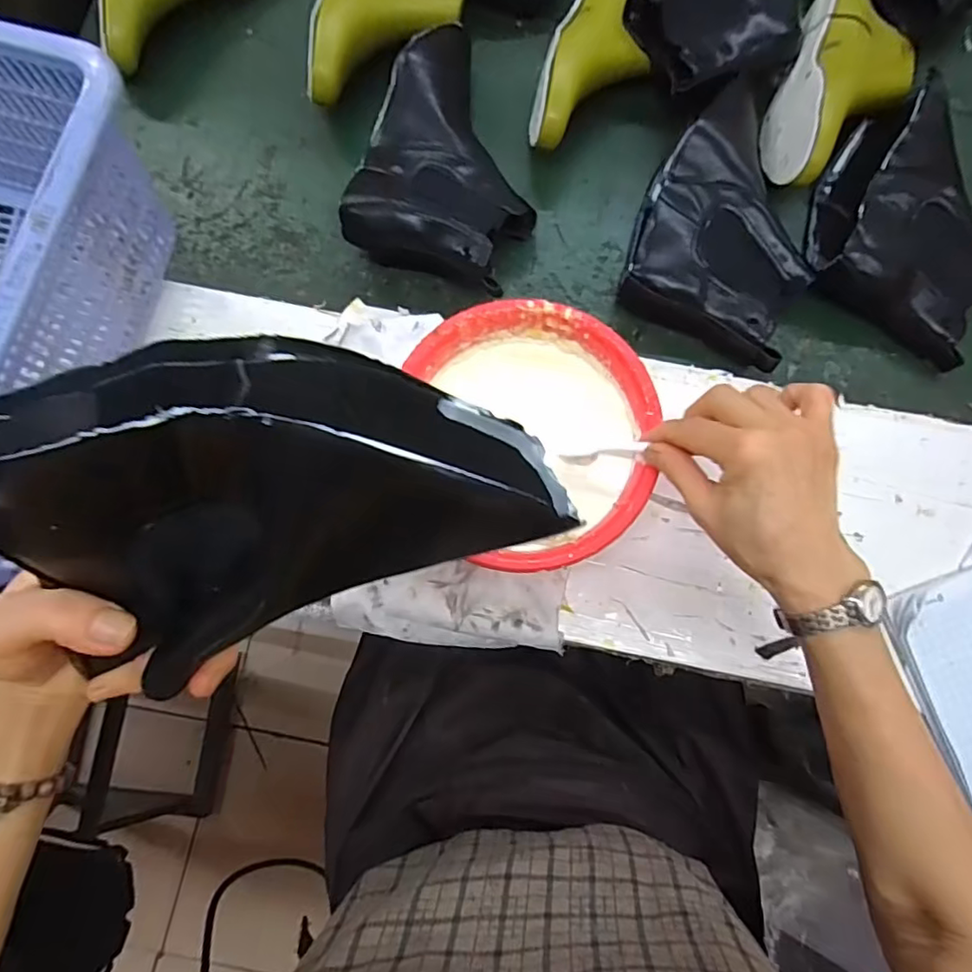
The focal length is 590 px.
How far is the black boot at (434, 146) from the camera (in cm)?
54.4
